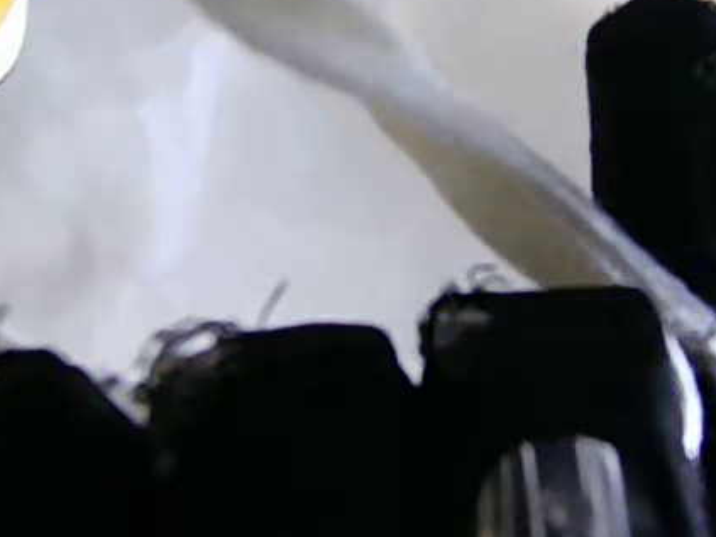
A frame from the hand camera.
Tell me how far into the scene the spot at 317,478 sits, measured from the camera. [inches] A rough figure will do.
3 inches
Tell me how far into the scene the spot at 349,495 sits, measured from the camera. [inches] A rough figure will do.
3 inches
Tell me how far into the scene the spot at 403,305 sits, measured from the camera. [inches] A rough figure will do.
20 inches
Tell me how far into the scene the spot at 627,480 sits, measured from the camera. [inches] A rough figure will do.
3 inches
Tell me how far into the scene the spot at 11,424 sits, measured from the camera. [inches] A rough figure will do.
3 inches
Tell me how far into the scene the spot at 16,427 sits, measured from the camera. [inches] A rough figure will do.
3 inches
